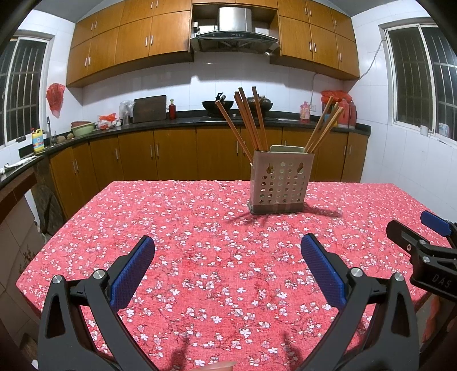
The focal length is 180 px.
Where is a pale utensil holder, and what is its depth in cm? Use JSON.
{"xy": [280, 171], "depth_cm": 34.9}
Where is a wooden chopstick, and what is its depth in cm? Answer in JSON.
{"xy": [226, 116], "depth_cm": 29.1}
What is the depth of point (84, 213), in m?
0.344
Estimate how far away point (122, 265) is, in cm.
7.0
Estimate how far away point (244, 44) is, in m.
1.370
